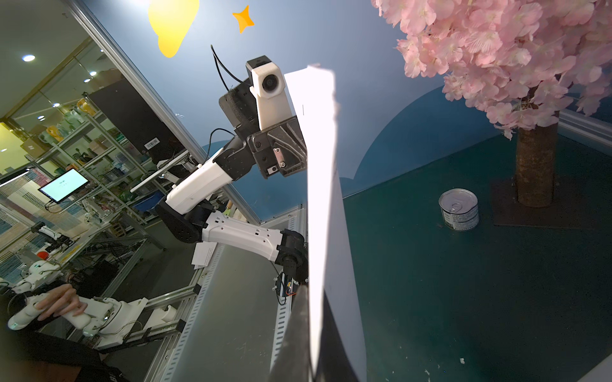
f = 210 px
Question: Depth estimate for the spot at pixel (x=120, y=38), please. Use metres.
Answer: about 0.618 metres

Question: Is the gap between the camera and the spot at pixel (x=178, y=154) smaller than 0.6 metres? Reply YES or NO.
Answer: NO

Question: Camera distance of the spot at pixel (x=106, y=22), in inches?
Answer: about 23.6 inches

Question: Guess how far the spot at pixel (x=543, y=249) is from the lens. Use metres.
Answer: about 0.425 metres

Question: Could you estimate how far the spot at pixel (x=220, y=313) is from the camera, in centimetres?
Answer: about 71.7 centimetres

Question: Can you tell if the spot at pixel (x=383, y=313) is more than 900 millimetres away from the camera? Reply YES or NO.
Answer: NO

